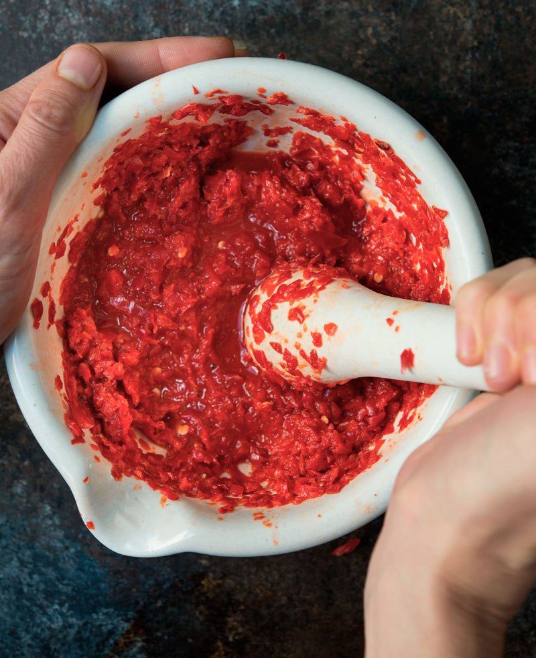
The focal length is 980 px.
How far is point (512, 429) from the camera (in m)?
0.248
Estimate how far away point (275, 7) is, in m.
0.434
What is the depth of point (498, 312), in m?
0.269
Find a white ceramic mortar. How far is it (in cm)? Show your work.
Location: (42, 349)
Opposite edges: (146, 553), (320, 71)
Size in the image = √((320 - 146)² + (553 - 71)²) = 512 px
Real size ≈ 19.0 cm
Distance from the camera = focal length · real size / size in the image = 980 · 19.0 / 512 = 36.4 cm
